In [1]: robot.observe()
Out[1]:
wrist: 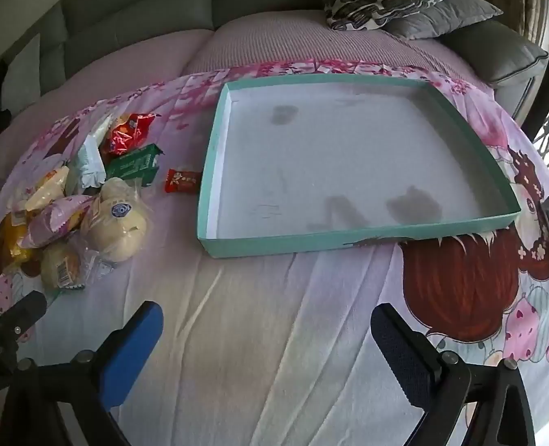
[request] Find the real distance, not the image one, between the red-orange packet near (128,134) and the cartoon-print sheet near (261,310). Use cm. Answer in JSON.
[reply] {"estimate_cm": 25.7}
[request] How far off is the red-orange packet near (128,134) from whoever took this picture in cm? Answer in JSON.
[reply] {"estimate_cm": 25.8}
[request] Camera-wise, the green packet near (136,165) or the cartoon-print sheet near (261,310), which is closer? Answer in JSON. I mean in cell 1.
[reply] {"estimate": "cartoon-print sheet"}
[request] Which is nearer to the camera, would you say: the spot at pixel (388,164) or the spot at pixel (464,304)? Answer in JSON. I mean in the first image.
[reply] {"estimate": "spot at pixel (464,304)"}
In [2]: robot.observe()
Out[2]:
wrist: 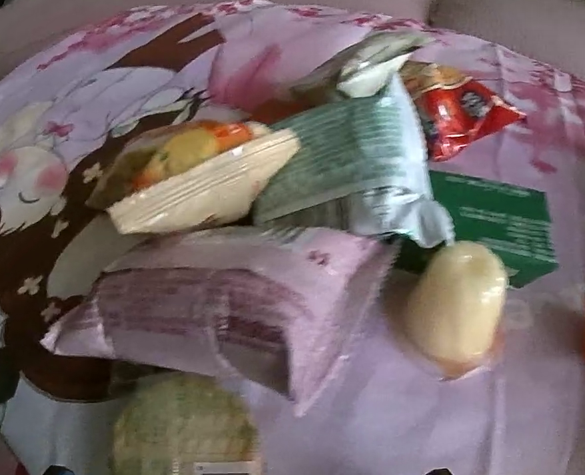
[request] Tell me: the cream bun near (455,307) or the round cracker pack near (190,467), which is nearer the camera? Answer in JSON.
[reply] {"estimate": "round cracker pack"}
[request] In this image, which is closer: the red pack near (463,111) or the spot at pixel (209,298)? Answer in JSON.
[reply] {"estimate": "spot at pixel (209,298)"}
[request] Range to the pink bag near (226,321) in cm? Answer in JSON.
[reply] {"estimate_cm": 9.9}
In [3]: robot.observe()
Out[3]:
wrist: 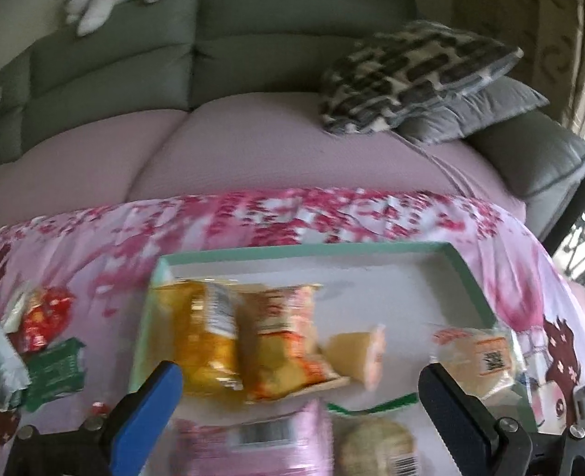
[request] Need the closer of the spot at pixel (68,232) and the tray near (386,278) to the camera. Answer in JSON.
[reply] {"estimate": "tray near (386,278)"}
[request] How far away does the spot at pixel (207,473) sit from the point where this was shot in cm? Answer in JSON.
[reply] {"estimate_cm": 11.1}
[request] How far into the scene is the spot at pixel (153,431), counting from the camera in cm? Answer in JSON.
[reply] {"estimate_cm": 7.0}
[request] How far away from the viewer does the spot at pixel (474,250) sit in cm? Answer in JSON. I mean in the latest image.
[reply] {"estimate_cm": 30.9}
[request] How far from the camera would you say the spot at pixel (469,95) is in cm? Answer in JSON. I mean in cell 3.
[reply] {"estimate_cm": 46.7}
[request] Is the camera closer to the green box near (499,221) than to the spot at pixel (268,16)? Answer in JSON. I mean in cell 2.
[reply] {"estimate": true}
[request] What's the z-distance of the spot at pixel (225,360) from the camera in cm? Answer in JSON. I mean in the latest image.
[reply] {"estimate_cm": 16.6}
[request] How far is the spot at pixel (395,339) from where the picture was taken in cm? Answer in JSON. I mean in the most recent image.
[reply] {"estimate_cm": 21.7}
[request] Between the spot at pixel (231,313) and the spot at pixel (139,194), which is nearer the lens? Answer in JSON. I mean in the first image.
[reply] {"estimate": "spot at pixel (231,313)"}
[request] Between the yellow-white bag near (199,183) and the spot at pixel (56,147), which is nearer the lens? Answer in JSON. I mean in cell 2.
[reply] {"estimate": "yellow-white bag near (199,183)"}
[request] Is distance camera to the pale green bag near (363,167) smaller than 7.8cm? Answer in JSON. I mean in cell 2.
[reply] {"estimate": false}
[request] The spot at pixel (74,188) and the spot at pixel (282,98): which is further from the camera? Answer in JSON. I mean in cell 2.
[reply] {"estimate": "spot at pixel (282,98)"}
